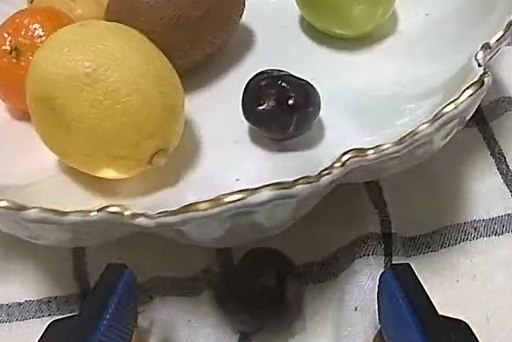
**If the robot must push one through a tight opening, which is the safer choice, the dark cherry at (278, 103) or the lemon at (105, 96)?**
The dark cherry

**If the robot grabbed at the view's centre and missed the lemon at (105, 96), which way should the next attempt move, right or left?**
Left

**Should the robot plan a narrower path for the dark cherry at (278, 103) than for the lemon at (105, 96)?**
Yes

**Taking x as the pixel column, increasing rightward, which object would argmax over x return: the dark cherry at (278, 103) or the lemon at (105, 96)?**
The dark cherry

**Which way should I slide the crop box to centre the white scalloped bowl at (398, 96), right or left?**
Right

